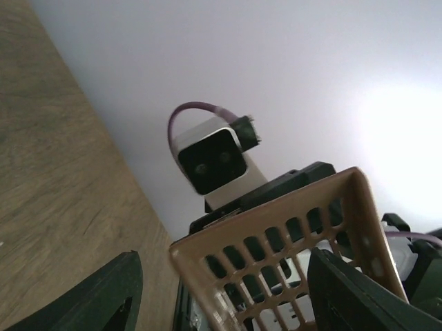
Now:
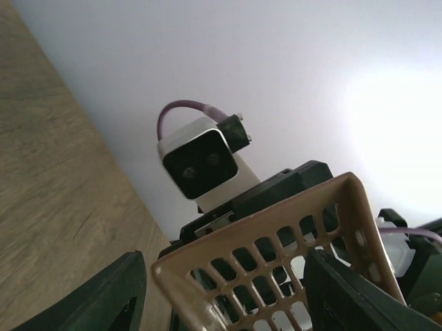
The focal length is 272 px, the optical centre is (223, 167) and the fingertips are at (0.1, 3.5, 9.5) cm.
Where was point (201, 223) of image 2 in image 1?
[209, 219]
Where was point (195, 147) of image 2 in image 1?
[207, 145]
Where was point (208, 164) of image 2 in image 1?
[219, 161]
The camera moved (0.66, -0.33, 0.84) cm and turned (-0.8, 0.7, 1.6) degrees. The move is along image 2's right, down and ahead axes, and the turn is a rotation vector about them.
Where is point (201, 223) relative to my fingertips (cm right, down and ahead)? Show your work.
Match in image 1: (209, 219)
Lens distortion: small
With the camera's turn undone = (209, 219) rotated by (0.8, -0.7, -1.6) degrees = (207, 216)
Shift in y = 216 - 223 = -7 px, too small to triangulate
Depth ≈ 20.2 cm
Right of the camera = (x - centre x) × depth / focal length = (201 - 223) × 20.2 / 272 = -1.6 cm
Down from the camera = (y - centre y) × depth / focal length = (223 - 167) × 20.2 / 272 = 4.2 cm
From the fingertips = (right, down, depth) - fingertips = (-1.6, 4.2, 20.2) - (0.1, 3.5, 9.5) = (-1.7, 0.7, 10.7) cm
Would the fingertips close on that exact spot? no
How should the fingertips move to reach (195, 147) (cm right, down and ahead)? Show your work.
Match in image 1: (207, 145)
Lens distortion: small
With the camera's turn undone = (207, 145) rotated by (0.8, -0.7, -1.6) degrees = (203, 142)
Shift in x = 203 - 195 = 8 px, too small to triangulate
Depth ≈ 16.7 cm
Right of the camera = (x - centre x) × depth / focal length = (195 - 223) × 16.7 / 272 = -1.7 cm
Down from the camera = (y - centre y) × depth / focal length = (147 - 167) × 16.7 / 272 = -1.2 cm
From the fingertips = (right, down, depth) - fingertips = (-1.7, -1.2, 16.7) - (0.1, 3.5, 9.5) = (-1.8, -4.7, 7.2) cm
Would the fingertips close on that exact spot? no
